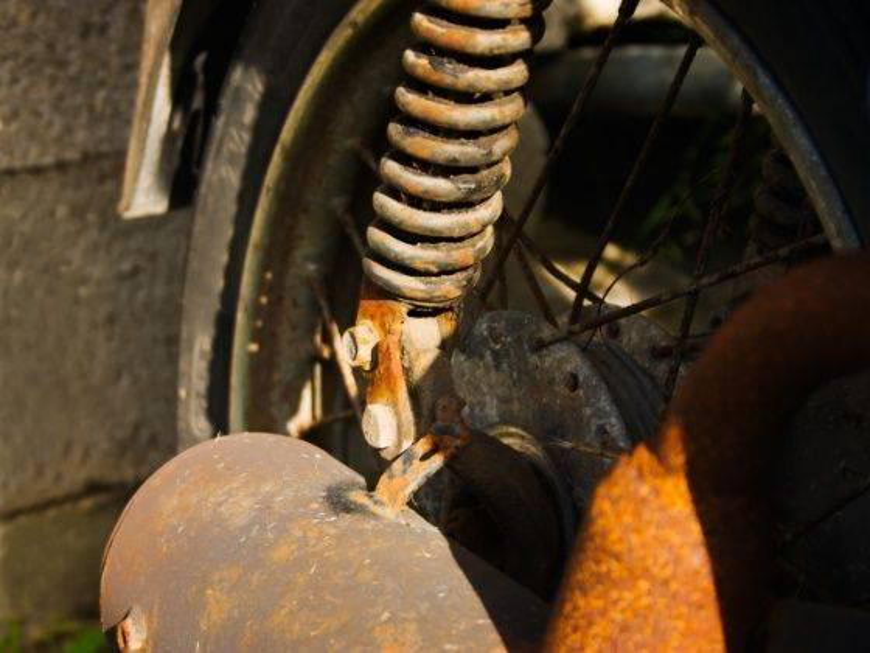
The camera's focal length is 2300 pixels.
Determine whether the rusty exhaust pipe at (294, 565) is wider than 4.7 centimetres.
yep

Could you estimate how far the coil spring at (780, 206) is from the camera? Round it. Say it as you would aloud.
one hundred twenty-two centimetres

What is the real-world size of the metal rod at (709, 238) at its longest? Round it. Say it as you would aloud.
fifteen centimetres

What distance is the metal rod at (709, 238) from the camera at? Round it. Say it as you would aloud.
one hundred thirteen centimetres

